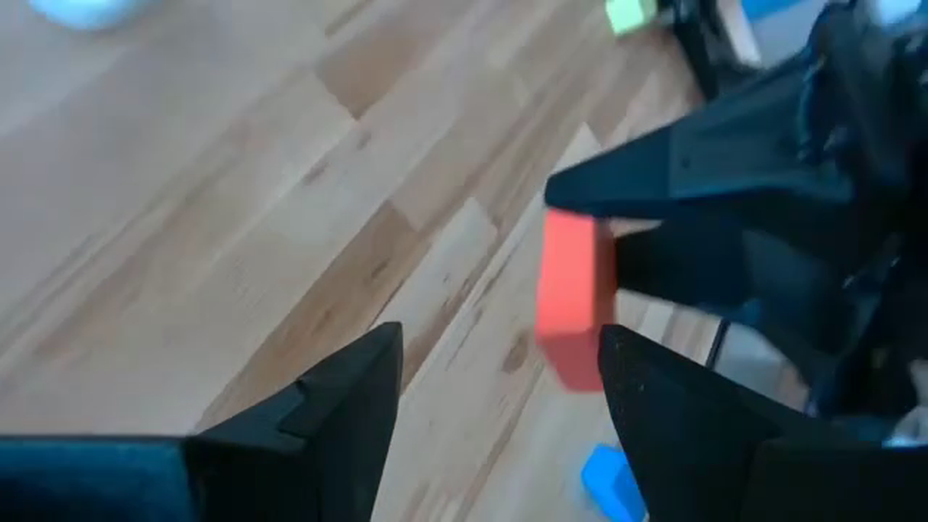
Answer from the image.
Checking alignment with the block at (569, 319): does the arm go left or right? Tell me briefly.
=> From what I can see, right.
